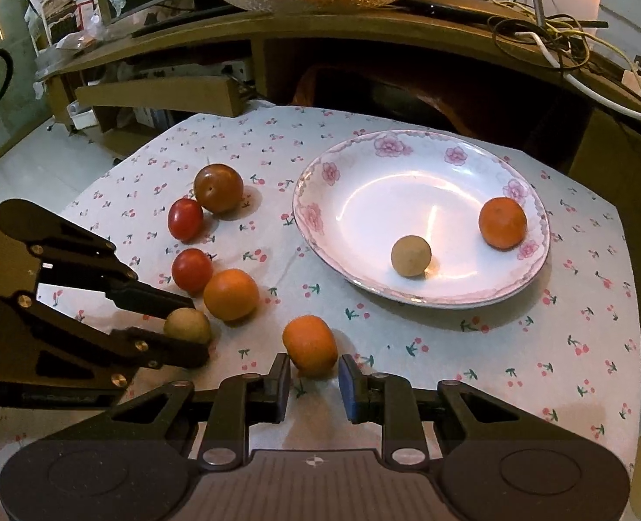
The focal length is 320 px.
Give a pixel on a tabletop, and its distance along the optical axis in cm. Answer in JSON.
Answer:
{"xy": [575, 325], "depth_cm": 16.5}

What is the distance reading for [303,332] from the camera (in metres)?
0.145

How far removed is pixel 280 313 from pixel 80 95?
94.4cm

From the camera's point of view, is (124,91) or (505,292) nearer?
(505,292)

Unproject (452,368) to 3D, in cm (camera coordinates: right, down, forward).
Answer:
(7.4, 5.9, 16.1)

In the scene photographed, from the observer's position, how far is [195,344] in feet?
0.551

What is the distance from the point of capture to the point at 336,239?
219 mm

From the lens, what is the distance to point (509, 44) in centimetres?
21.2

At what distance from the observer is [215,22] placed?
1.110 ft

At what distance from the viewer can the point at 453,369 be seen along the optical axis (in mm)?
161

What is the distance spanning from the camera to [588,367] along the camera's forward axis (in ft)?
0.473

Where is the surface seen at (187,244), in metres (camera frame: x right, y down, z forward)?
(-0.107, -0.014, 0.244)

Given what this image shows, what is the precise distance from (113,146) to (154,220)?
0.669 meters

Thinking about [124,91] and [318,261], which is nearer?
[318,261]

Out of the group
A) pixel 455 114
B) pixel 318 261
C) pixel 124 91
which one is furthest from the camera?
pixel 124 91

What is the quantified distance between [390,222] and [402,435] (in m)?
0.184

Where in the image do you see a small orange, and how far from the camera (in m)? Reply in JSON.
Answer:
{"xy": [309, 345], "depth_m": 0.142}

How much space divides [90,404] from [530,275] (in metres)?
0.228

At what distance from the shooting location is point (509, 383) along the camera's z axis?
150mm
